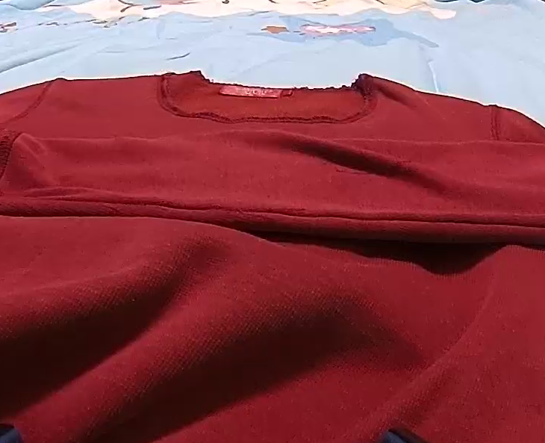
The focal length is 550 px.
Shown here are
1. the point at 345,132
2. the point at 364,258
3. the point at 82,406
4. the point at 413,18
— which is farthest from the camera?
the point at 413,18

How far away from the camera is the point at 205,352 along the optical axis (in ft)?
0.534

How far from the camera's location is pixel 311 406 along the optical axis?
6.40 inches

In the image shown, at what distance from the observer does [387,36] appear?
77.8 cm

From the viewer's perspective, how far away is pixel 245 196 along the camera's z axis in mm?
254

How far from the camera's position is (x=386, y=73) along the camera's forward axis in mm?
557

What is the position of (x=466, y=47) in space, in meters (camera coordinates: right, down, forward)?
(0.278, -0.250, 0.731)

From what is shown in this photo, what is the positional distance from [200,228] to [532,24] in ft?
3.307

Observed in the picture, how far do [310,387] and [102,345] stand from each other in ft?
0.217

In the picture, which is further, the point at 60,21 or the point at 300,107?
the point at 60,21

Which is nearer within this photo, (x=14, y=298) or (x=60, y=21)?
(x=14, y=298)

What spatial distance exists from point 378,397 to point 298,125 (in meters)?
0.235

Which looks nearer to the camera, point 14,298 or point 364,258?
point 14,298

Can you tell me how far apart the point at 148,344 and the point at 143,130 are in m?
0.234

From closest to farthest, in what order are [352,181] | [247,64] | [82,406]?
[82,406]
[352,181]
[247,64]

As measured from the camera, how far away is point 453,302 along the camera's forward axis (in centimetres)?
20.4

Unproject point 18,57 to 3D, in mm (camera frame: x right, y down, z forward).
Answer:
(-293, -204, 593)

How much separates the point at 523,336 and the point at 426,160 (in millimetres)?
154

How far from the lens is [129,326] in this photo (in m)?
0.168

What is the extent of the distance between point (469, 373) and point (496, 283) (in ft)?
0.172

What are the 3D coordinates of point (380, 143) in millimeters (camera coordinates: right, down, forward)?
(64, -47, 323)

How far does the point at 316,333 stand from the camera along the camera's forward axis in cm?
17.9

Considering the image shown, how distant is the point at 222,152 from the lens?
30.9 centimetres
